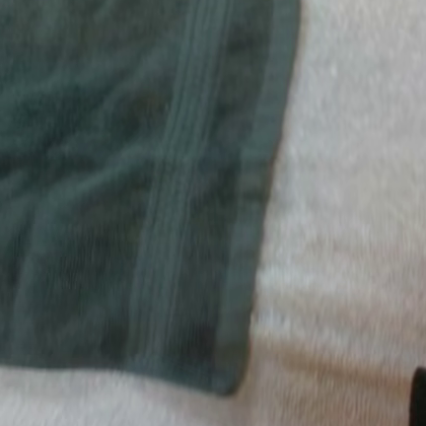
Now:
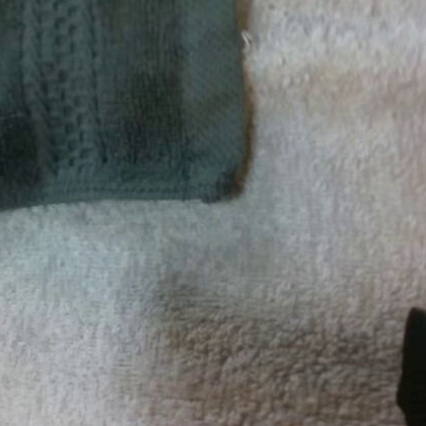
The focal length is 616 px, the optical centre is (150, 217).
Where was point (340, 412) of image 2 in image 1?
out of view
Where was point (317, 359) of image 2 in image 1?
out of view
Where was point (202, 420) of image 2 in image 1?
out of view
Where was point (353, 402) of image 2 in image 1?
out of view
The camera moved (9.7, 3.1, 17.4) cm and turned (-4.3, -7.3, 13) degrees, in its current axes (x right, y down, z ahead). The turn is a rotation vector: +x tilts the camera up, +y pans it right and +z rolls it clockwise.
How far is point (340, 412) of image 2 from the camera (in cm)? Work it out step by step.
Same point in image 1: out of view, so can't triangulate
Depth ≈ 21.9 cm
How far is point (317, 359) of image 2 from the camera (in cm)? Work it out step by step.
Same point in image 1: out of view, so can't triangulate
Depth ≈ 22.2 cm
